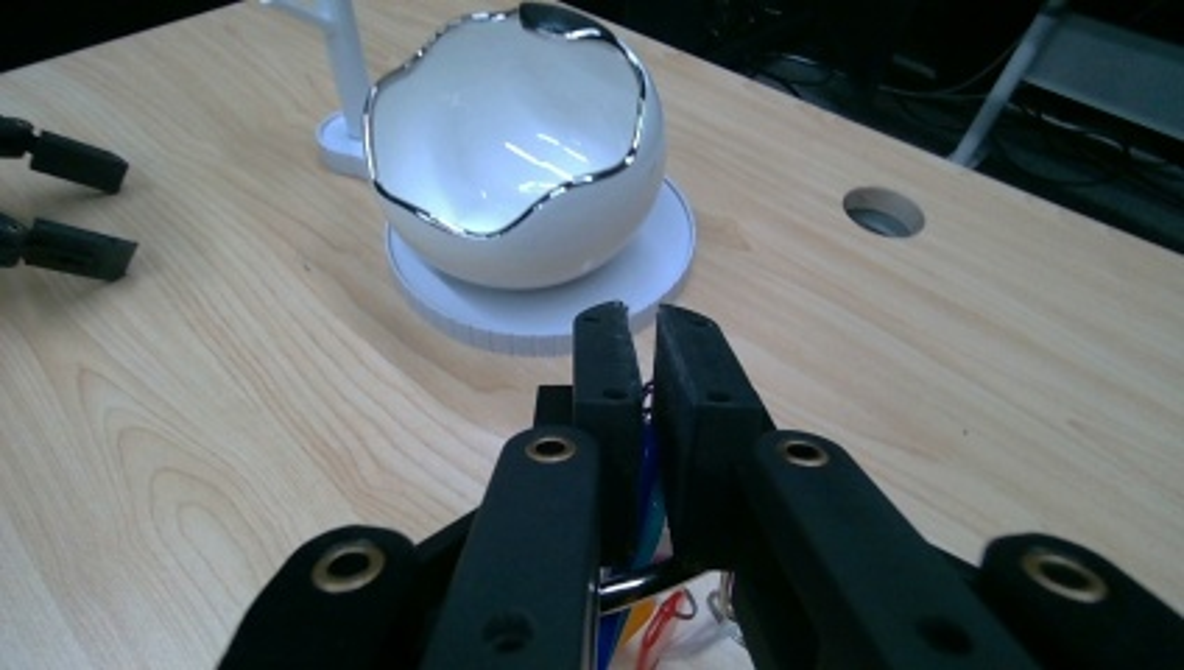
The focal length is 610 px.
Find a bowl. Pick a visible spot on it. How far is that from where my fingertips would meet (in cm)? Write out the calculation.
Where the fingertips would meet: pixel (638, 370), depth ≈ 11.2 cm
Bowl: pixel (515, 132), depth ≈ 32.1 cm
Ahead = object depth - fingertip depth = 32.1 - 11.2 = 20.9 cm
Right of the fingertips ≈ -4.9 cm
Down from the fingertips ≈ -11.4 cm
Distance = sqrt(ahead^2 + right^2 + down^2) = sqrt(20.9^2 + (-4.9)^2 + (-11.4)^2) = 24.3 cm
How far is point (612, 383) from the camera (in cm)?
8.4
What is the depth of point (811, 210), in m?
0.371
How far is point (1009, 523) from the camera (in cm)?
24.6
